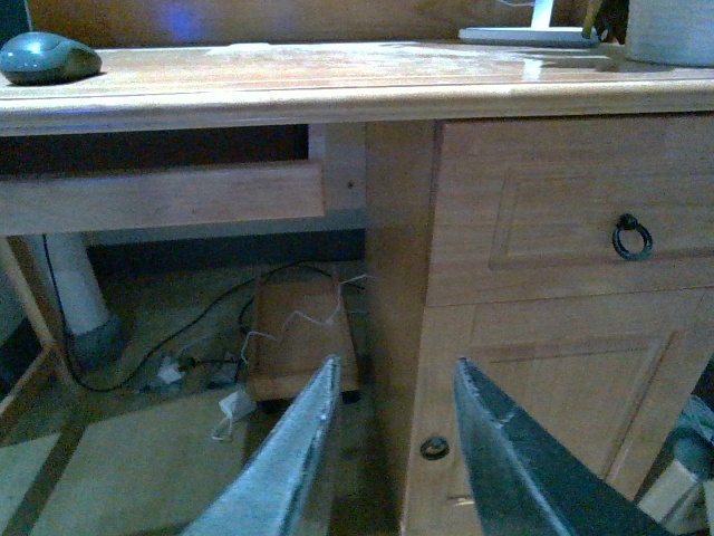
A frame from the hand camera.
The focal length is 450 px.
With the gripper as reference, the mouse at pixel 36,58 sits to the left.
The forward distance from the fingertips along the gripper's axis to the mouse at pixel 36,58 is 13.1 in.
